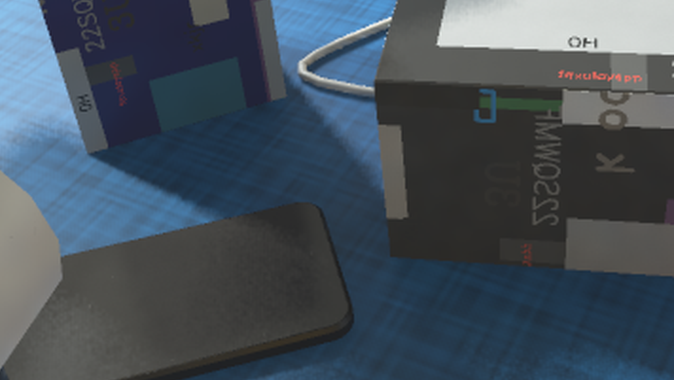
Tell me the distance between the spot at pixel column 430, row 212 and the spot at pixel column 667, row 190. In m, please. Roughly is fine. Answer: 0.09 m.
distance camera the spot at pixel column 621, row 65
In m, please. Roughly is fine. Answer: 0.37 m.
Guess how far the spot at pixel column 404, row 125 is from the lens. In m, please. Roughly is fine. Answer: 0.39 m.
What's the additional depth of the spot at pixel column 88, row 99 compared with the spot at pixel column 534, row 195? In m, please. Roughly is fine. Answer: 0.09 m.
How distant is the spot at pixel column 534, row 195 from the spot at pixel column 88, row 99? In m, please. Roughly is fine. Answer: 0.21 m.
